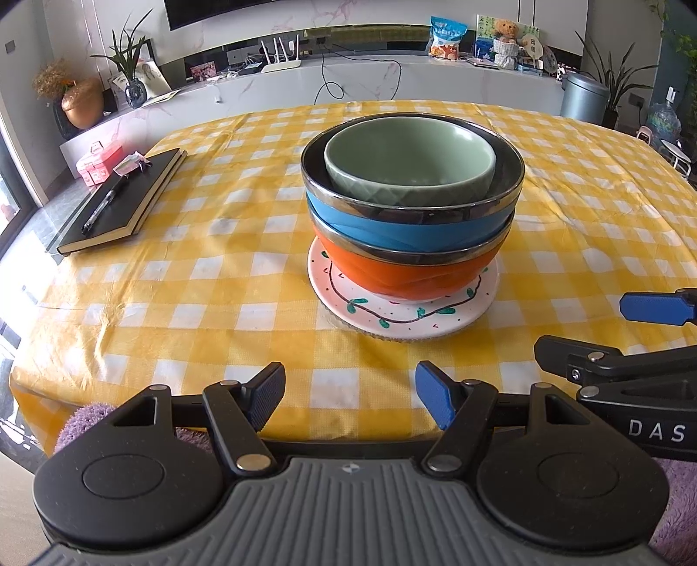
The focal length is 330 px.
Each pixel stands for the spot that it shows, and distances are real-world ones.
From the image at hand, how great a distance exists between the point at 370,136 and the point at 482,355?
0.174 m

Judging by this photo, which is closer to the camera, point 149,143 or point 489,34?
point 489,34

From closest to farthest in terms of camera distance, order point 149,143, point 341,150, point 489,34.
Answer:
1. point 341,150
2. point 489,34
3. point 149,143

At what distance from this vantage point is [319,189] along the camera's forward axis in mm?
156

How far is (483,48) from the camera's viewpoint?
137.0 cm

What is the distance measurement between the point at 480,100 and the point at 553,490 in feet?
6.140

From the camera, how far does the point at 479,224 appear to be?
148mm

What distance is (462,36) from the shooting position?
1.333 meters

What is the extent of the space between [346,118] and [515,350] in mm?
476

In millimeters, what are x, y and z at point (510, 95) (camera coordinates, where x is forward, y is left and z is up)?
(1384, -881, 1068)

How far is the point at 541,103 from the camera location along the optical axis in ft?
4.539

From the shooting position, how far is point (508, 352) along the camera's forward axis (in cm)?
21.7

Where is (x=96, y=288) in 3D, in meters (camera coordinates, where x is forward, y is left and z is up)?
(0.291, 0.290, 0.003)

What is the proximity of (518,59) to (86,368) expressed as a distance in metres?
2.125

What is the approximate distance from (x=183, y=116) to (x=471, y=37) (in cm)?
171.4

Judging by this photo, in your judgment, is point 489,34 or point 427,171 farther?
point 489,34

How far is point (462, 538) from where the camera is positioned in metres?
0.039

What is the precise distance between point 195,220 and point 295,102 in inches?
56.97

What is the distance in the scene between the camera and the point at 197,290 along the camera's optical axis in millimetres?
276

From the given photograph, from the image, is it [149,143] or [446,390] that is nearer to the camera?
[446,390]

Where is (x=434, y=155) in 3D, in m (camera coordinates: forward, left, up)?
(0.207, -0.059, 0.094)

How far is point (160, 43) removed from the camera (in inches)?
51.07

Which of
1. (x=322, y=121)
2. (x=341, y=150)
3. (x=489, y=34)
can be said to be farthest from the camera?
(x=489, y=34)
